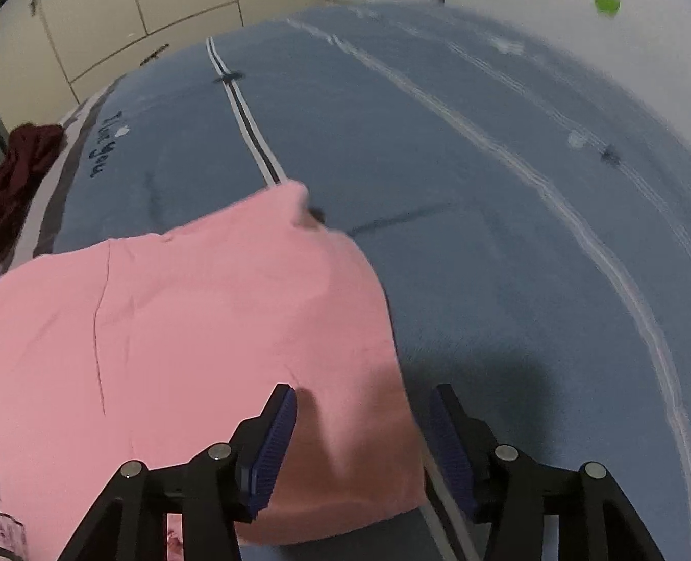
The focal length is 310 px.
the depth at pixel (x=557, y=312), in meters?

0.142 m.

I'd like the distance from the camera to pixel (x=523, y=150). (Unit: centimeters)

20.9 cm.

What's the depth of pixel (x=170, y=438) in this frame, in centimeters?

12.2 cm.

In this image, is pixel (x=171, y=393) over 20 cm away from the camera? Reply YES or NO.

NO.

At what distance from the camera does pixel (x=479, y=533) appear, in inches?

3.5 in.

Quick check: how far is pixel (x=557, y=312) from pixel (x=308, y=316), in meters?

0.130 m.

